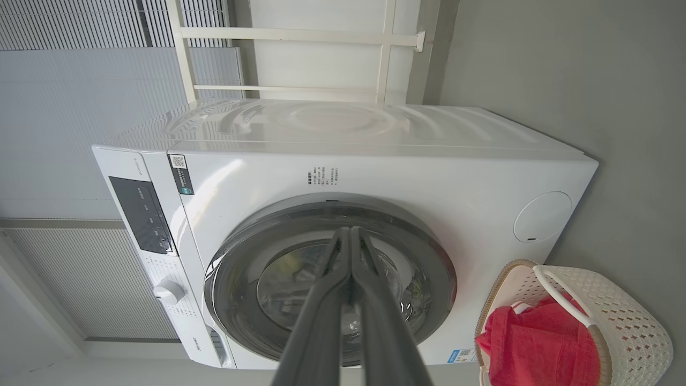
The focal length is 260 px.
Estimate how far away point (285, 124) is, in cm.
48.2
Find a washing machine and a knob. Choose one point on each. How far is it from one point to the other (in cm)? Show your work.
Washing machine: at (241, 176), depth ≈ 37.9 cm
Knob: at (168, 291), depth ≈ 49.1 cm
Gap across the image ≈ 28.6 cm
Depth gap = 49.1 - 37.9 = 11.2 cm
Distance = √(gap across the image² + depth gap²) = √(28.6² + 11.2²) = 30.7 cm
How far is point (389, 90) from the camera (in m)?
1.060
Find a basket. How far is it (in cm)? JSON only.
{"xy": [629, 335], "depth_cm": 28.3}
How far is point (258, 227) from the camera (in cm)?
37.9
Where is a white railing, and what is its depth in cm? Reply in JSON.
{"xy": [384, 39], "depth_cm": 92.7}
